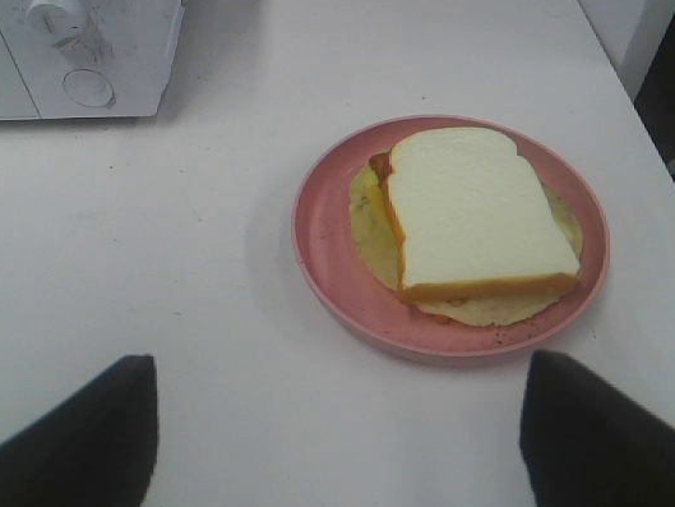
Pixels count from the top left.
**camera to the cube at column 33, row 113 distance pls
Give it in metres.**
Not in view

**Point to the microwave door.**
Not in this picture

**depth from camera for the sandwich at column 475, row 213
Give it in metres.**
0.401

